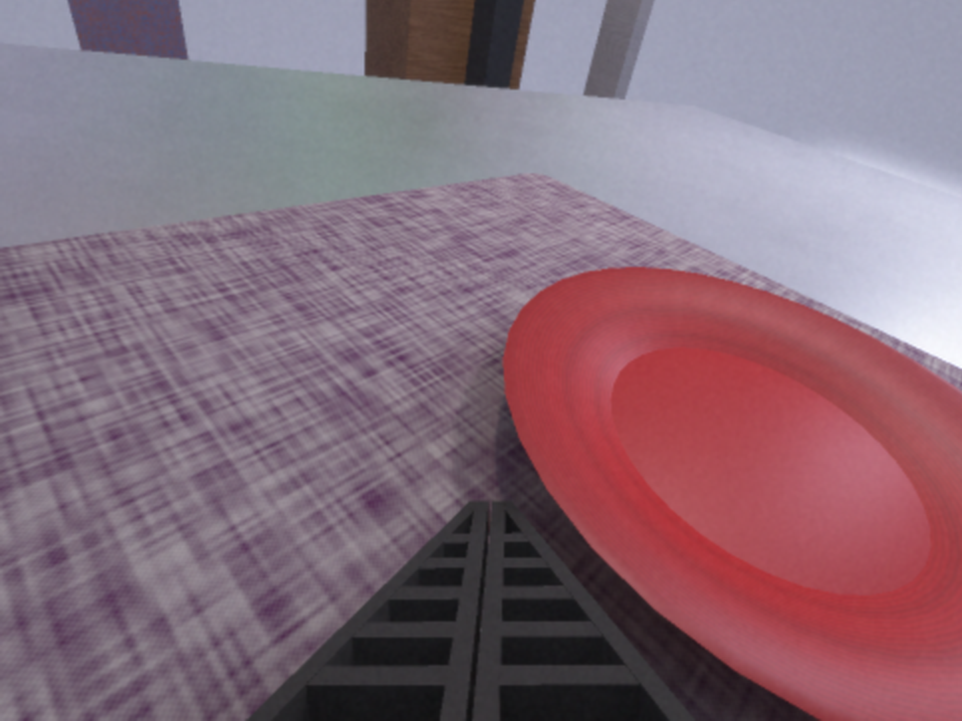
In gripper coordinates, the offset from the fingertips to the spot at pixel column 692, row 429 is 62 mm right, 5 mm up and 43 mm forward.
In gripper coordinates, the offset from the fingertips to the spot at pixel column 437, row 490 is 14 mm left, 1 mm up and 9 mm forward.
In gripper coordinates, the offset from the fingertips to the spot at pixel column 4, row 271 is 161 mm left, 55 mm up and 54 mm forward.
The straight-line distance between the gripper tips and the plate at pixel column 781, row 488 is 88 mm.
